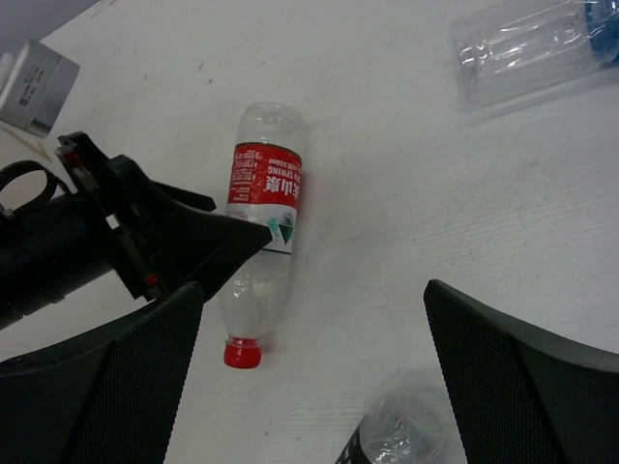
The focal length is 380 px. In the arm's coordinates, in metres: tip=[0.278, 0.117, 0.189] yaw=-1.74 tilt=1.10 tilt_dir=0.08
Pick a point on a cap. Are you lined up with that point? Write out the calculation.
Cap: pixel (244, 352)
Going straight down, the gripper lands at: (411, 293)
Error right in the image: about -0.132 m
Error up in the image: about -0.049 m
Image right, in the arm's axes = (cos(yaw), sin(yaw)) = (cos(-1.74), sin(-1.74)) = (-0.168, -0.986)
Image up, in the arm's axes = (-sin(yaw), cos(yaw)) = (0.986, -0.168)
Move = error right * image right + error up * image up = -0.132 * (-0.168, -0.986) + (-0.049) * (0.986, -0.168) = (-0.026, 0.138) m
Target = tip + move = (0.278, 0.117) + (-0.026, 0.138) = (0.252, 0.255) m
Length of the move = sqrt((-0.026)^2 + 0.138^2) = 0.140 m
Lined up (within 0.02 m)? 0.140 >= 0.02, so no
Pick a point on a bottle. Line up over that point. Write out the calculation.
Bottle: pixel (272, 134)
Going straight down, the gripper lands at: (411, 293)
Error right in the image: about -0.096 m
Error up in the image: about 0.130 m
Image right, in the arm's axes = (cos(yaw), sin(yaw)) = (cos(-1.74), sin(-1.74)) = (-0.168, -0.986)
Image up, in the arm's axes = (-sin(yaw), cos(yaw)) = (0.986, -0.168)
Move = error right * image right + error up * image up = -0.096 * (-0.168, -0.986) + 0.130 * (0.986, -0.168) = (0.144, 0.073) m
Target = tip + move = (0.278, 0.117) + (0.144, 0.073) = (0.422, 0.190) m
Length of the move = sqrt(0.144^2 + 0.073^2) = 0.161 m
Lined up already (within 0.02 m)? 0.161 >= 0.02, so no
